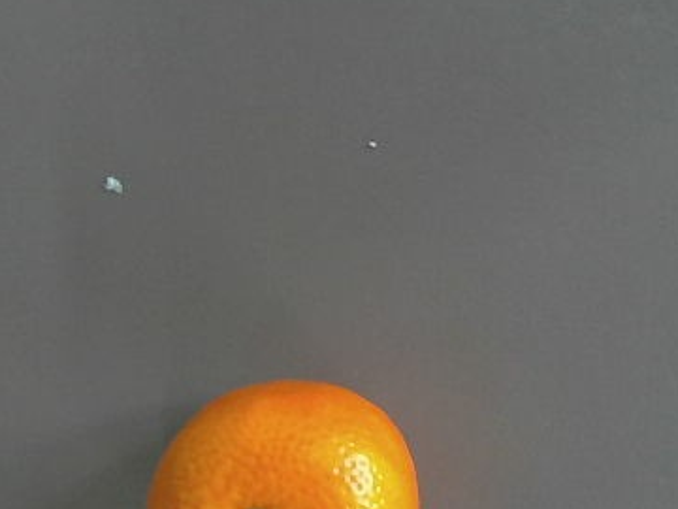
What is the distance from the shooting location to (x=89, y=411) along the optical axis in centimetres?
27.8

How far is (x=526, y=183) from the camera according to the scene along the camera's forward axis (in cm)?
26.3

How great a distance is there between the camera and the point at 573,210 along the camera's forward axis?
0.853 ft

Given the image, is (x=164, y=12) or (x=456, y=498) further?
(x=164, y=12)

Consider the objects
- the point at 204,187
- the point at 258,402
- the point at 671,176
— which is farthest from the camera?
the point at 204,187

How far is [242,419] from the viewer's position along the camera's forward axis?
0.216m

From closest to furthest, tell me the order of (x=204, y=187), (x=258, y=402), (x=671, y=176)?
(x=258, y=402) < (x=671, y=176) < (x=204, y=187)

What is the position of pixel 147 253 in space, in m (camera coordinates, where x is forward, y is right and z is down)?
(0.280, -0.061, 0.000)

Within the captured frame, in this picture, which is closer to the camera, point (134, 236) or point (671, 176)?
point (671, 176)

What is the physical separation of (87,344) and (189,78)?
0.091m

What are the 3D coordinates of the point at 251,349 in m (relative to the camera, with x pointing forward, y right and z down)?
(0.271, -0.027, 0.030)

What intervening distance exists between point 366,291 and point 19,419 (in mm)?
120

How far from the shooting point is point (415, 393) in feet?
0.860

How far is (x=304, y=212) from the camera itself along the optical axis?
0.273 m

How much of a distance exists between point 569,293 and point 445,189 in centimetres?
4.9

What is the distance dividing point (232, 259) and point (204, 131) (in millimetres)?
42

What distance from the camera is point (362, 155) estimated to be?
27.2 cm

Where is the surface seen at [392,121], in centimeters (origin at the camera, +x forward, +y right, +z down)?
(27.1, 1.7, -4.1)

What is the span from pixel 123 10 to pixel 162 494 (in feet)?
0.524

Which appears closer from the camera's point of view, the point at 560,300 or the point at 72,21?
the point at 560,300

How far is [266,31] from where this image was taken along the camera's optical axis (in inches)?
11.04

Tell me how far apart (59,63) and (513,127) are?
0.488 ft

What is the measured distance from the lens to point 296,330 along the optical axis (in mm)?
270
